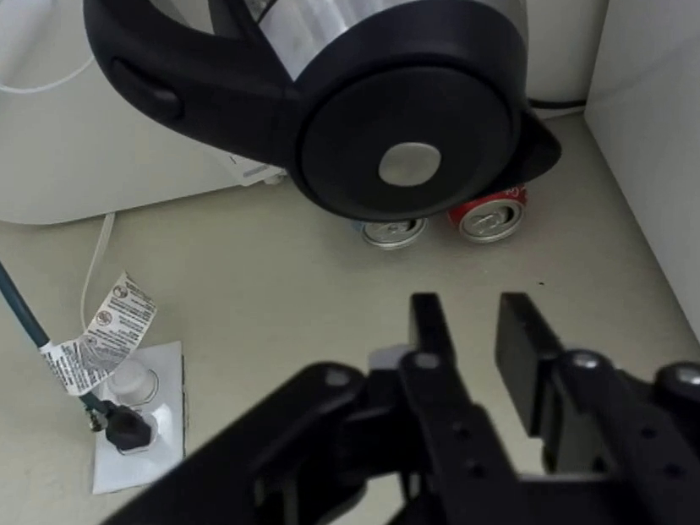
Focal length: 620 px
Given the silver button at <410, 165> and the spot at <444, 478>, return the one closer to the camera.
spot at <444, 478>
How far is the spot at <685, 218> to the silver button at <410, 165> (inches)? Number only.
9.7
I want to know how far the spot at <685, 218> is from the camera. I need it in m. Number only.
0.410
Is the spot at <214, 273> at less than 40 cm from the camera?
No
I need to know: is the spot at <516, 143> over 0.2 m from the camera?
Yes
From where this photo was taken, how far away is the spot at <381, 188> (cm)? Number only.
27.0
